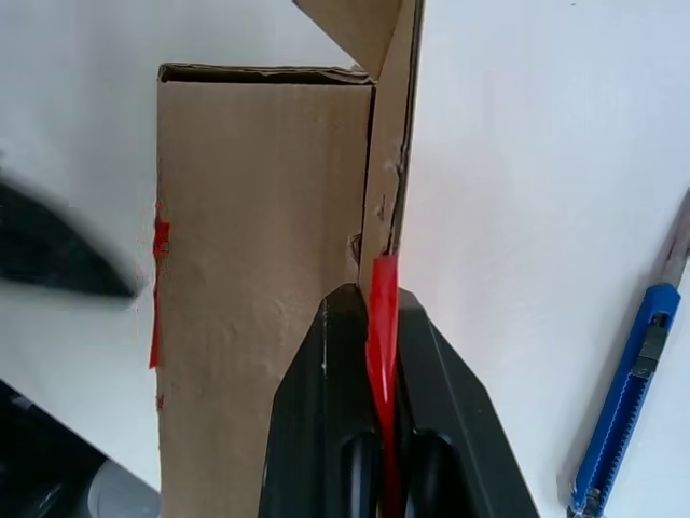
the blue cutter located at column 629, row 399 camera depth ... 0.185 meters
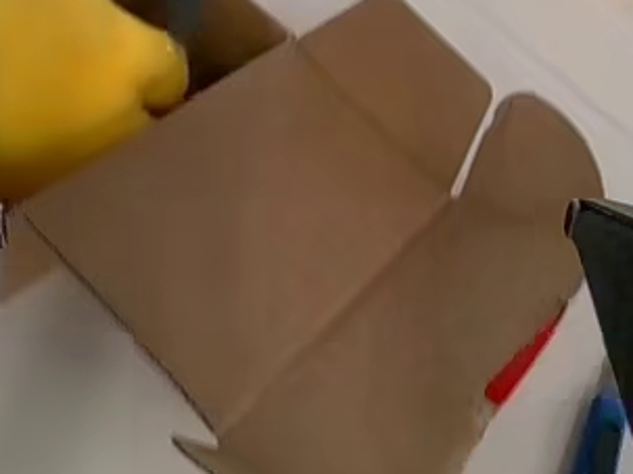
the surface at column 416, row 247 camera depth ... 0.305 meters
